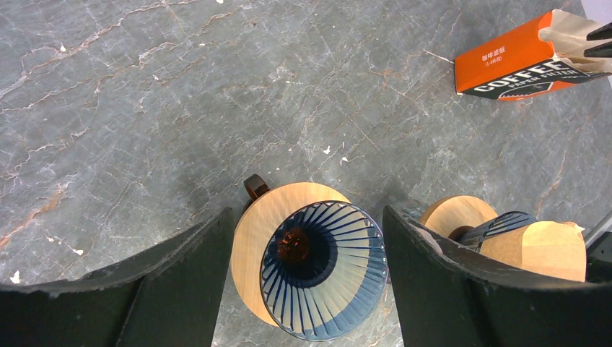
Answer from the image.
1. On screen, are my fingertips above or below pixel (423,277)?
Above.
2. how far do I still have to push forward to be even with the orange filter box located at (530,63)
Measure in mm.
239 millimetres.
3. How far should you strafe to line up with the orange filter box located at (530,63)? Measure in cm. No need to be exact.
Right by 25 centimetres.
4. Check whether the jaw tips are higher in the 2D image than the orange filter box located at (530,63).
No.
